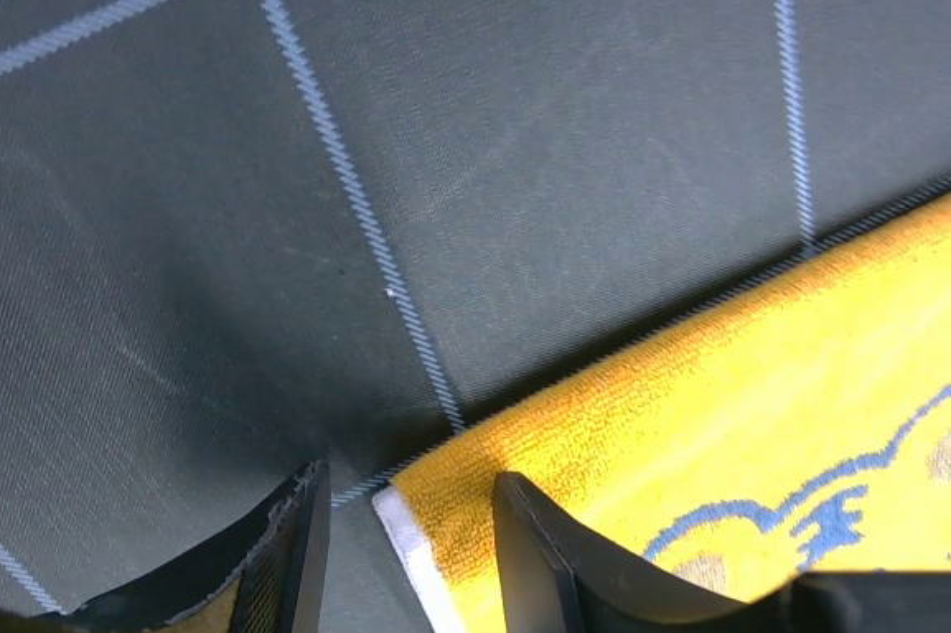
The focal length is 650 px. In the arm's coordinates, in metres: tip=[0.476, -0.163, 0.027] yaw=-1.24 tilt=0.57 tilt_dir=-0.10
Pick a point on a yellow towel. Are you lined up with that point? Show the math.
Yellow towel: at (765, 442)
Spot straight below the gripper: (406, 469)
Offset right in the image ≈ 0.104 m
Offset up in the image ≈ -0.006 m, ignoring height (the point only appears above the landing spot because of the viewpoint)
Image right, in the arm's axes = (cos(yaw), sin(yaw)) = (cos(-1.24), sin(-1.24)) = (0.325, -0.946)
Image up, in the arm's axes = (-sin(yaw), cos(yaw)) = (0.946, 0.325)
Move = offset right × image right + offset up × image up = 0.104 × (0.325, -0.946) + (-0.006) × (0.946, 0.325) = (0.028, -0.100) m
New position = tip + move = (0.476, -0.163) + (0.028, -0.100) = (0.504, -0.263) m
Length of the move = √(0.028² + (-0.100)²) = 0.104 m
Lined up (within 0.02 m)? 0.104 ≥ 0.02, so no
